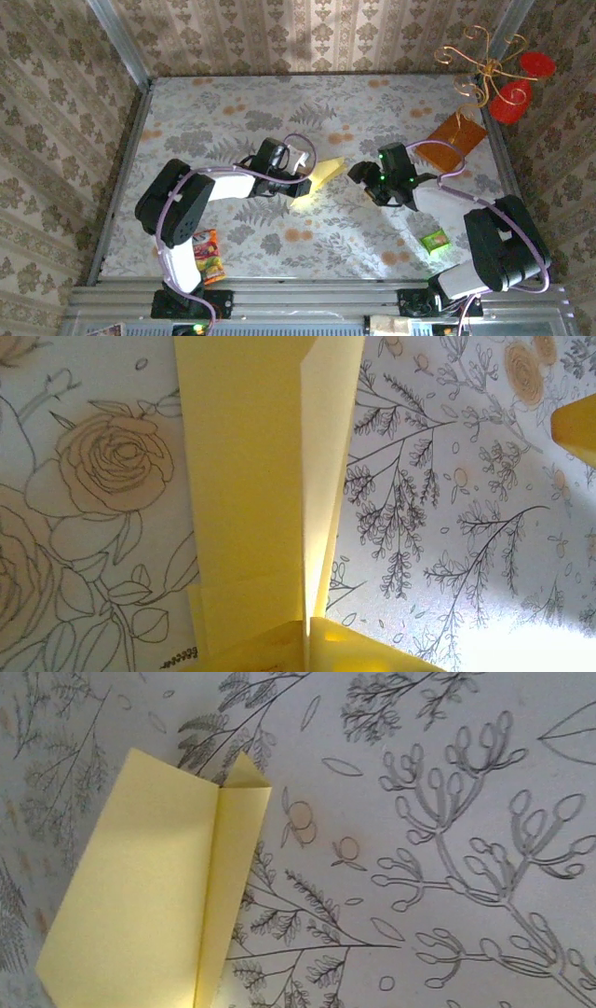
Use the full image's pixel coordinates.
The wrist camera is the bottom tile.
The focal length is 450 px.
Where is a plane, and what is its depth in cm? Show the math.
Location: (142, 930)
Edge pixels: (54, 920), (223, 966)
Span in the image = sqrt((223 - 54)^2 + (966 - 920)^2) = 175 px
True span ≈ 6.4 cm
Distance = focal length * true span / span in the image = 450 * 6.4 / 175 = 16.5 cm
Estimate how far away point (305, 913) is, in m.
0.149
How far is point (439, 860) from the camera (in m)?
0.114
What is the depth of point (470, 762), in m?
0.103
